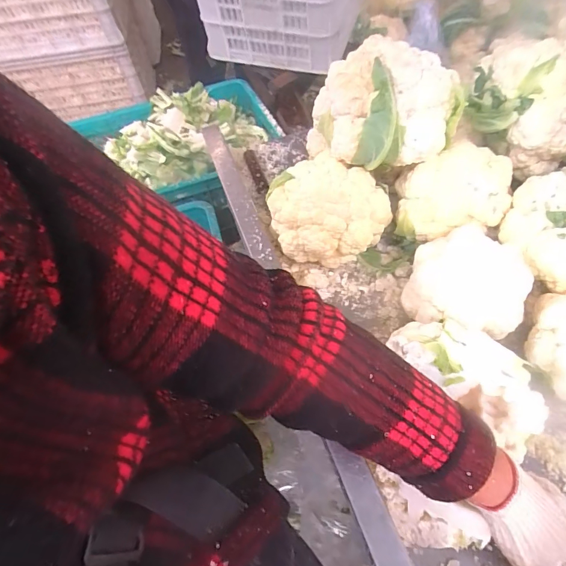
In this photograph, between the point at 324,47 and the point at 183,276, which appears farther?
the point at 324,47

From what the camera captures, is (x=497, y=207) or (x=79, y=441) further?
(x=497, y=207)

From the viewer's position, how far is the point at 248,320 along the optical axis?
0.807ft

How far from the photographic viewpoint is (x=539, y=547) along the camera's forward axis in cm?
29.5

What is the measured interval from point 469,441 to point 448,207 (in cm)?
32.5

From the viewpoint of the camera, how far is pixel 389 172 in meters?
0.64

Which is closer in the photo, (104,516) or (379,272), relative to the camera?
(104,516)

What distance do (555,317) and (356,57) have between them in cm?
40.9

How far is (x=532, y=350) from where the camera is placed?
0.45 m

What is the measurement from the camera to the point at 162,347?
8.38 inches

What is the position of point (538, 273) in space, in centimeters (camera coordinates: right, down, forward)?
(35.0, -1.3, 48.9)

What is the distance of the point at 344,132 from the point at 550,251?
305mm

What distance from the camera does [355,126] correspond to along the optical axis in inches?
18.79

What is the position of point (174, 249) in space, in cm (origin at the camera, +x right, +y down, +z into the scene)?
(-5.6, -1.7, 20.8)

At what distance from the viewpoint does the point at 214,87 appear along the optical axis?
1.05 m

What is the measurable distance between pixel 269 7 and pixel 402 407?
89.7cm

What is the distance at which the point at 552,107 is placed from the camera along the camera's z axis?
0.52 m

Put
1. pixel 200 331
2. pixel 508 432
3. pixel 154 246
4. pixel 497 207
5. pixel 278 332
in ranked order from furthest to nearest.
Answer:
1. pixel 497 207
2. pixel 508 432
3. pixel 278 332
4. pixel 200 331
5. pixel 154 246

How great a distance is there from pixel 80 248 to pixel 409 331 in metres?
0.34

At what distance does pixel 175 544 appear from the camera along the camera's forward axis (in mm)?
239

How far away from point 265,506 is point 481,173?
488 millimetres

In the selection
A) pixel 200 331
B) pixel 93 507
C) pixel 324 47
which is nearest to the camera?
pixel 93 507

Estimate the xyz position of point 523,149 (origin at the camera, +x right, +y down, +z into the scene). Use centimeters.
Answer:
(37.8, -20.8, 56.5)
